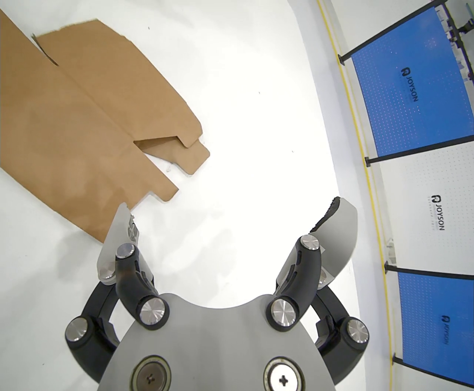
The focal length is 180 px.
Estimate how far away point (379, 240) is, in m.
2.107
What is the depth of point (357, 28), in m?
2.004
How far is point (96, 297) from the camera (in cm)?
8.2
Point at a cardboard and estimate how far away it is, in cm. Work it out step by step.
Pixel: (104, 63)
Edge pixels: (66, 26), (203, 162)
Span in the image = √((203 - 66)² + (162 - 26)²) = 193 px
Real span ≈ 19.8 cm
Depth = focal length · real span / span in the image = 180 · 19.8 / 193 = 18.5 cm
